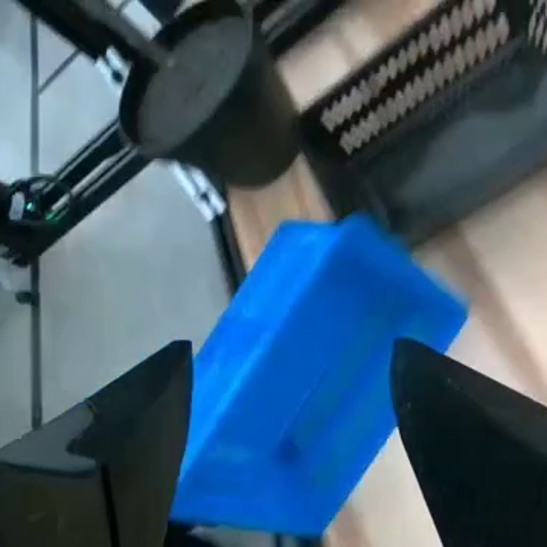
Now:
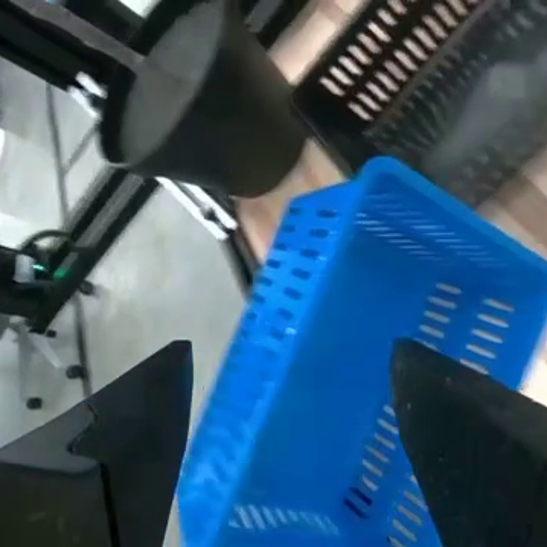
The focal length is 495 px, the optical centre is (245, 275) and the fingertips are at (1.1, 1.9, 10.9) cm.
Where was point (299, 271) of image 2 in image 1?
[281, 283]
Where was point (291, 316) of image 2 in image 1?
[275, 317]
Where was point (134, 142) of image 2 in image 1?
[152, 127]
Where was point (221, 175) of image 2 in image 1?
[224, 171]
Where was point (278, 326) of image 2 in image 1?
[258, 321]
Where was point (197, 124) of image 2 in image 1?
[213, 130]
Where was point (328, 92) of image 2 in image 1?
[324, 128]
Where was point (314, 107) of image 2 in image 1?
[311, 137]
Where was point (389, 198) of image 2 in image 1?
[358, 247]
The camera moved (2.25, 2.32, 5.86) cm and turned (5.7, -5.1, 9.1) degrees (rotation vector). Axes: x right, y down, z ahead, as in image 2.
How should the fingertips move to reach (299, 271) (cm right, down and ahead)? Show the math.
Same point in image 1: (281, 283)
Lens distortion: small
Without the rotation = (281, 283) rotated by (-5.7, 5.1, -9.1) degrees = (331, 323)
Parallax in y = 323 − 271 = 52 px
Pixels from centre = 323 − 275 = 48 px
Depth = (focal length × move down − pixels from centre × move ahead) ÷ parallax = (495 × 2.32 − 48 × 5.86) ÷ 52 = (1148.4 − 281.28) ÷ 52 = 867.12 ÷ 52 = 16.7 cm
Right of the camera = (x − centre x) × depth ÷ focal length = (299 − 245) × 16.7 ÷ 495 = 1.8 cm
Down from the camera = (y − centre y) × depth ÷ focal length = (271 − 275) × 16.7 ÷ 495 = -0.1 cm
From the fingertips = (right, down, depth) − fingertips = (1.8, -0.1, 16.7) − (1.1, 1.9, 10.9) = (0.7, -2.0, 5.8) cm
Is that point where the fingertips would close? no
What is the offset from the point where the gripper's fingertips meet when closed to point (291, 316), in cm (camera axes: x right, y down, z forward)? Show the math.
Same point in image 1: (275, 317)
Lens distortion: small
Without the rotation = (275, 317) rotated by (-5.7, 5.1, -9.1) degrees = (331, 359)
Parallax in y = 359 − 316 = 43 px
Pixels from centre = 359 − 275 = 84 px
Depth = (focal length × move down − pixels from centre × move ahead) ÷ parallax = (495 × 2.32 − 84 × 5.86) ÷ 43 = (1148.4 − 492.24) ÷ 43 = 656.16 ÷ 43 = 15.3 cm
Right of the camera = (x − centre x) × depth ÷ focal length = (291 − 245) × 15.3 ÷ 495 = 1.4 cm
Down from the camera = (y − centre y) × depth ÷ focal length = (316 − 275) × 15.3 ÷ 495 = 1.3 cm
From the fingertips = (right, down, depth) − fingertips = (1.4, 1.3, 15.3) − (1.1, 1.9, 10.9) = (0.3, -0.6, 4.4) cm
Is that point where the fingertips would close? no
